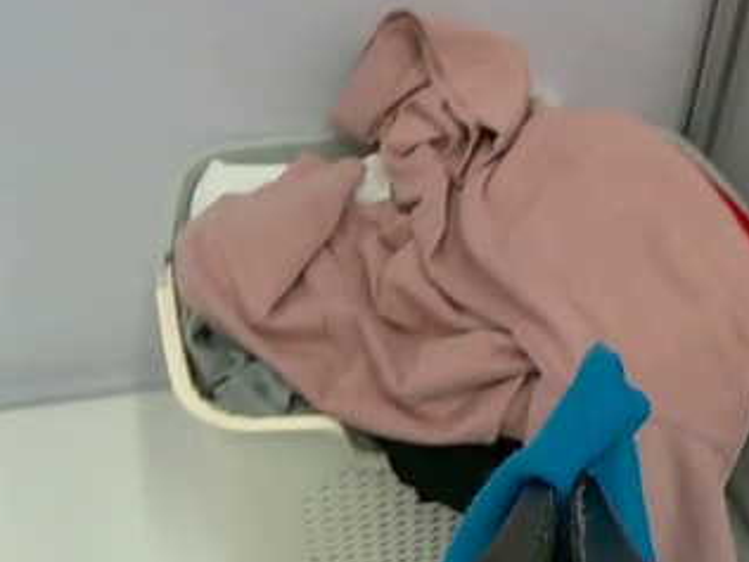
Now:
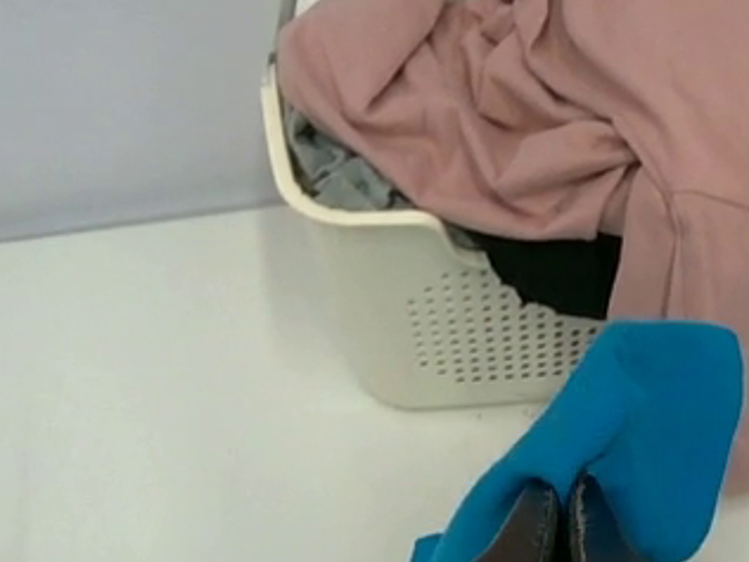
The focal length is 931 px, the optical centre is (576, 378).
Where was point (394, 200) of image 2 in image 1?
[294, 404]
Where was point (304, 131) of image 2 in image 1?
[201, 332]
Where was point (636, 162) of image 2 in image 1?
[535, 371]
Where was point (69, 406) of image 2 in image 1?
out of view
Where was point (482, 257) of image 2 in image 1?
[381, 457]
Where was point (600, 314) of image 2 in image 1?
hidden
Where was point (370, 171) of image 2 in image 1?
[270, 375]
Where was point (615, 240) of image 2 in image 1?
[515, 444]
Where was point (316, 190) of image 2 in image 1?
[215, 395]
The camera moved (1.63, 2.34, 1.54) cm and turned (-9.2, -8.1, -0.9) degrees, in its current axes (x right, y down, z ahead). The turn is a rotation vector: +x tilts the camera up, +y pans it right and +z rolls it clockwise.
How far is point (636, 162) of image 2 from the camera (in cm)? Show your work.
Match in image 1: (535, 371)
Lens distortion: small
Corrected for the turn = (535, 371) rotated by (9.2, 8.1, 0.9) degrees = (669, 220)
Parallax in y = 220 − 162 = 58 px
Pixels from centre = 220 − 378 = -158 px
Depth = (focal length × move down − pixels from centre × move ahead) / parallax = (931 × 2.34 − (-158) × 1.54) / 58 = (2178.54 − (-243.32)) / 58 = 2421.86 / 58 = 41.8 cm
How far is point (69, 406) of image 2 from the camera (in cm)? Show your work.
Match in image 1: out of view, so can't triangulate
Depth ≈ 61.2 cm
